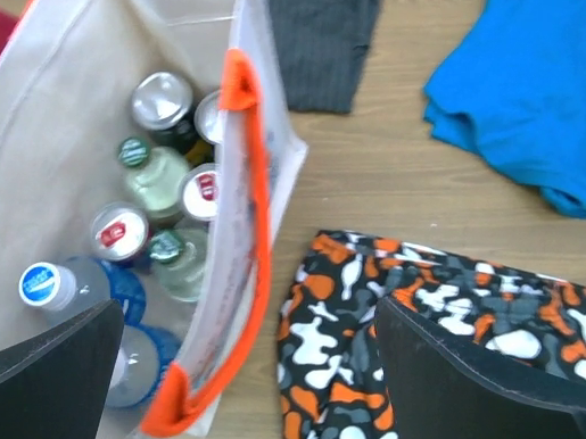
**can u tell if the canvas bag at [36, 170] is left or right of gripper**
I'd say left.

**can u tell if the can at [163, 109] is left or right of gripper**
I'd say left.

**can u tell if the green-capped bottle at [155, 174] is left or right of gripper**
I'd say left.

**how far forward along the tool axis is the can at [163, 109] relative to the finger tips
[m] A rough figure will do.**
0.26 m or so.

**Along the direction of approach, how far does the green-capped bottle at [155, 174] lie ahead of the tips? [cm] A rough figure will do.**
Approximately 22 cm.

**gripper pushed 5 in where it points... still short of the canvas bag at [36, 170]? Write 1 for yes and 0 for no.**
1

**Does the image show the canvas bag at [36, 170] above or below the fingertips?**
The canvas bag at [36, 170] appears above the fingertips in the image.

